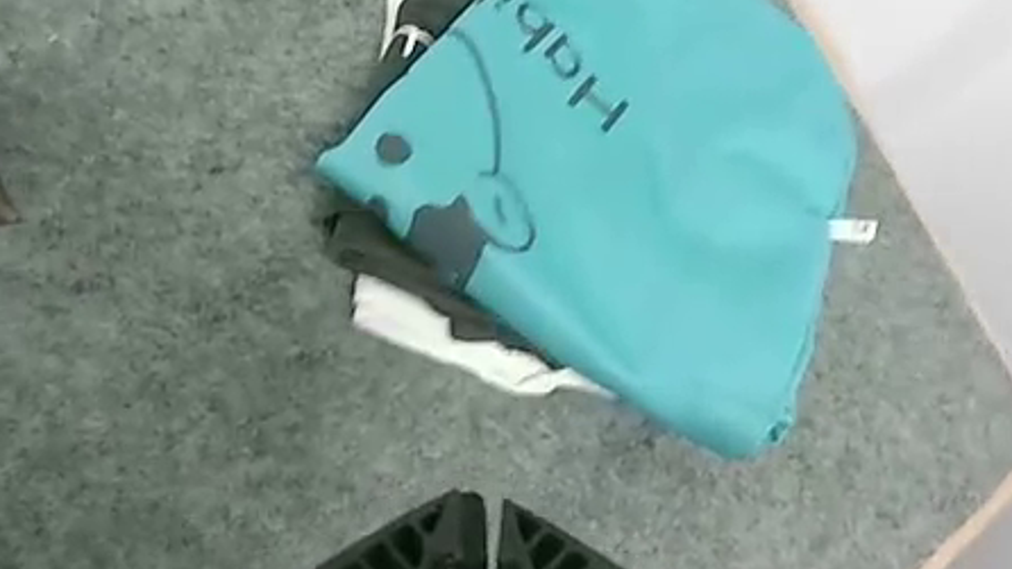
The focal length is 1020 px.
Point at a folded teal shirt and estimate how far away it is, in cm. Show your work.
Pixel: (647, 196)
Opposite edges: (463, 16), (818, 319)
Size in pixels = √((818 − 463)² + (319 − 16)²) = 467 px
Physical size ≈ 14.3 cm
Depth = focal length × physical size / size in pixels = 1020 × 14.3 / 467 = 31.2 cm
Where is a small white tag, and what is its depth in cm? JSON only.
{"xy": [852, 232], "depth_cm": 32.3}
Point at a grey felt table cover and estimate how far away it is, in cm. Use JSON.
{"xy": [150, 400], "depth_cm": 26.8}
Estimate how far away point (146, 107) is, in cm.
29.7
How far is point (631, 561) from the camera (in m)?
0.331
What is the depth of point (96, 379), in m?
0.263
